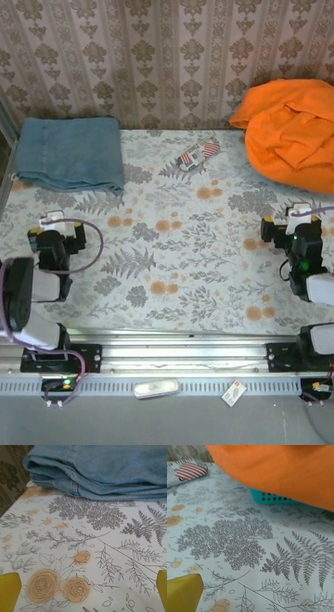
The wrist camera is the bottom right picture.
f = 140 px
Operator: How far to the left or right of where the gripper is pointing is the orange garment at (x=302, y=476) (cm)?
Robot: right 4.0 centimetres
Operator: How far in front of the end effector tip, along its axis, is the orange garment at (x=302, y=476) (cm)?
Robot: 10.3 centimetres
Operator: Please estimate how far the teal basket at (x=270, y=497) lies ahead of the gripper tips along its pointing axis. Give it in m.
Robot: 0.195 metres
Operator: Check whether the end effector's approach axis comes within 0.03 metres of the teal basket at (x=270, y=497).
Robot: yes
